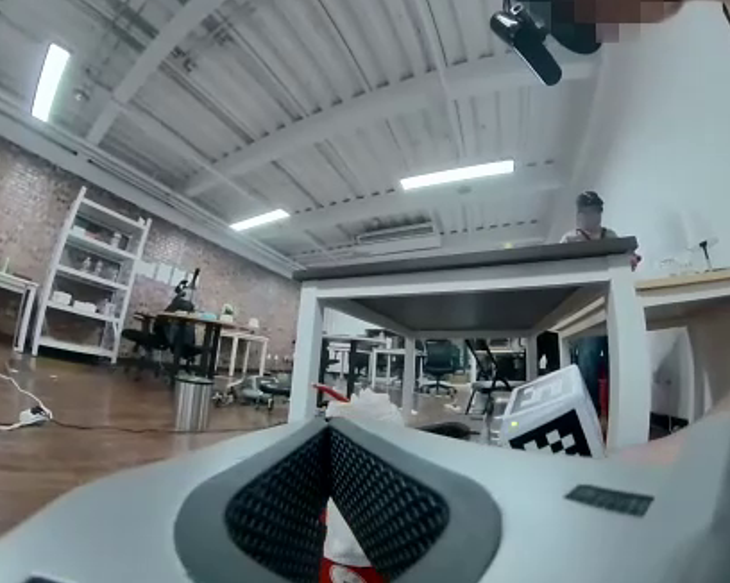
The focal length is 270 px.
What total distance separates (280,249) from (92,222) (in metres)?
3.528

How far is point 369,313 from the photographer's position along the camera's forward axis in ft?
3.732

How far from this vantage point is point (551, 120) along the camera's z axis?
8.005 feet

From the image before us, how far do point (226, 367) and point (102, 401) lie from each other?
11.572ft

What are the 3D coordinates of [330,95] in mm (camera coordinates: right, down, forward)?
(-305, -1998, 2354)

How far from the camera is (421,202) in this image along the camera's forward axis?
382.4 centimetres

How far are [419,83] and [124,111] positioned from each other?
9.689ft

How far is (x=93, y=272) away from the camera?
2.342 meters

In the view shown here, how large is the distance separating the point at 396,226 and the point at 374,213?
3.368 feet

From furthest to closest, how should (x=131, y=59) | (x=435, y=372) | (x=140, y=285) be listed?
1. (x=435, y=372)
2. (x=140, y=285)
3. (x=131, y=59)

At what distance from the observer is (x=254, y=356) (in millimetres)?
5287

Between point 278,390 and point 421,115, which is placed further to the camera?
point 421,115

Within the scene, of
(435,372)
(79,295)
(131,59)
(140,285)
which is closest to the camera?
(131,59)

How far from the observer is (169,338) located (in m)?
2.604

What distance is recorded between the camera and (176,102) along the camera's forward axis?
7.110 ft

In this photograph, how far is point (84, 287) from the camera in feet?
7.873

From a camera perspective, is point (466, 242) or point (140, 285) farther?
point (466, 242)

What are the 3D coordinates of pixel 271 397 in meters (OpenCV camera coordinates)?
(-0.794, 0.935, 2.162)

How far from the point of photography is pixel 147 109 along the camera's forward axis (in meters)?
2.167

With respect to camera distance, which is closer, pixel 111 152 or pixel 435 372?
pixel 111 152

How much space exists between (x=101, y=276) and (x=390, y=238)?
4.674m

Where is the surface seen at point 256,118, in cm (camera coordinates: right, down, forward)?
(-118.1, -197.0, 256.4)

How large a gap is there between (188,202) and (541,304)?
14.595 ft
